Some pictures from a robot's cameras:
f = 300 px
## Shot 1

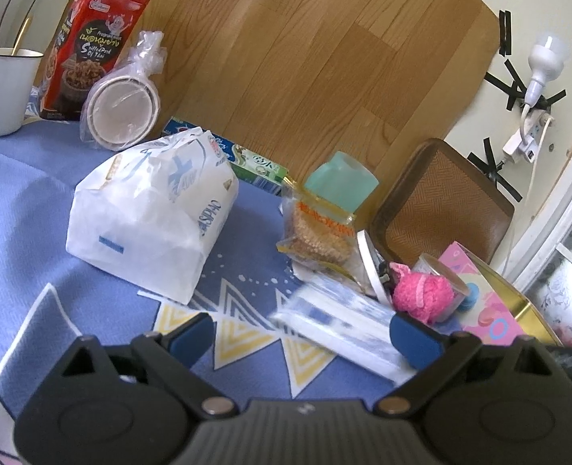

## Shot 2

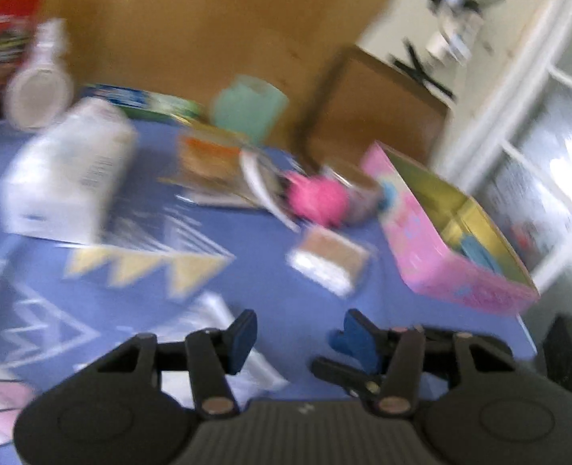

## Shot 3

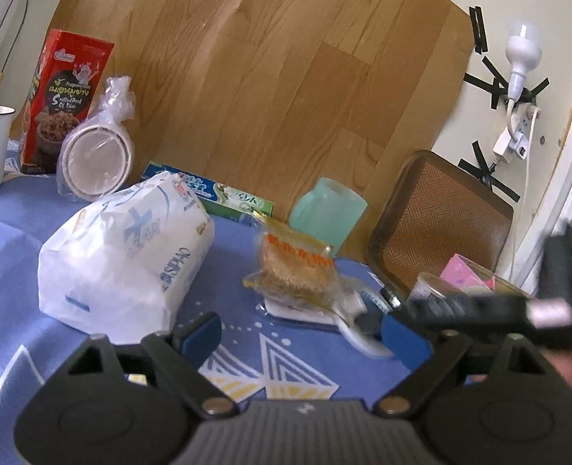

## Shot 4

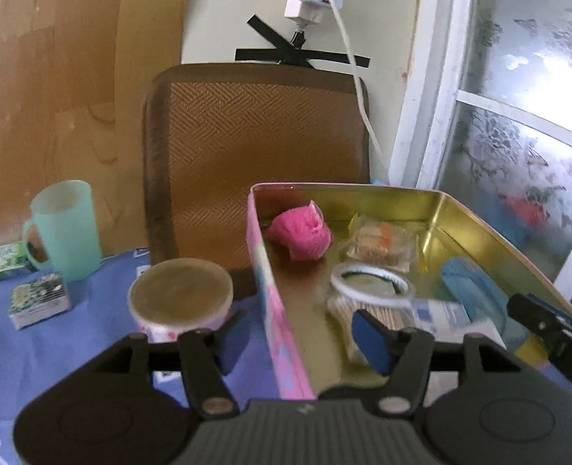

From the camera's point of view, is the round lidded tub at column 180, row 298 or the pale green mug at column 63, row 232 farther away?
The pale green mug
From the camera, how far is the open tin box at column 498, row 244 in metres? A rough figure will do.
0.32 meters
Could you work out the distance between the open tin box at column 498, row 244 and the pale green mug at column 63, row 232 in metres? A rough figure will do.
0.53 meters
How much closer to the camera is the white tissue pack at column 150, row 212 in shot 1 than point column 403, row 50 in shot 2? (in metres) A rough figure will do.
0.36 meters
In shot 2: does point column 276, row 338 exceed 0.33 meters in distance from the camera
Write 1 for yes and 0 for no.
0
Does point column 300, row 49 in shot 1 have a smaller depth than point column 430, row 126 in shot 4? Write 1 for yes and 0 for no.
1
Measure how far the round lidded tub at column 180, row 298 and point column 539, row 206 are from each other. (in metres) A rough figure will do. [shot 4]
0.51 meters
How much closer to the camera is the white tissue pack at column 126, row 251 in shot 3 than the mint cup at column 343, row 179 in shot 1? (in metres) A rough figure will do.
0.28 meters
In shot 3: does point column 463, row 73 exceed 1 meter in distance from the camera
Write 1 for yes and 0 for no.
0
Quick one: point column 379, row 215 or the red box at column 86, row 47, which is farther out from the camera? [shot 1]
Point column 379, row 215
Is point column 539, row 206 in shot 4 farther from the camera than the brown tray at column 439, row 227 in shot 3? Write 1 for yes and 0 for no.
0
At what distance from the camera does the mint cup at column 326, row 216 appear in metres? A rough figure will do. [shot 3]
0.41 meters
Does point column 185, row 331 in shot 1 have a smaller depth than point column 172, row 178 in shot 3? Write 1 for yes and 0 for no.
1
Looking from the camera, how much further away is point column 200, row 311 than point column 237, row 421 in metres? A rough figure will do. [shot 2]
0.15 meters
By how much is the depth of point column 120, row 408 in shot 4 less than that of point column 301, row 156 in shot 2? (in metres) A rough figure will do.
0.48 meters
